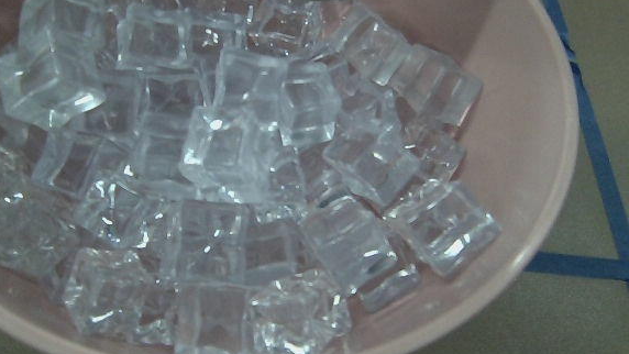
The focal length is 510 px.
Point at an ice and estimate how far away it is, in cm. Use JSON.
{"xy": [442, 220], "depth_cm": 17.0}
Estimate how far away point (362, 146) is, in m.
0.189
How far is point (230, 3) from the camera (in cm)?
21.3
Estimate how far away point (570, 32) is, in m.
0.308
